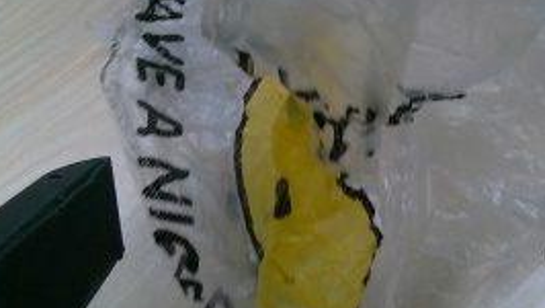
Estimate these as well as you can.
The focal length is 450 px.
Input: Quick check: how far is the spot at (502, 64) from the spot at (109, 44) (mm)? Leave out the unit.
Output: 155
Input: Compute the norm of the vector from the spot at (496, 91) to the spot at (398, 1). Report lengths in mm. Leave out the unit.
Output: 53
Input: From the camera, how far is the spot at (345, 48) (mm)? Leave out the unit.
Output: 170
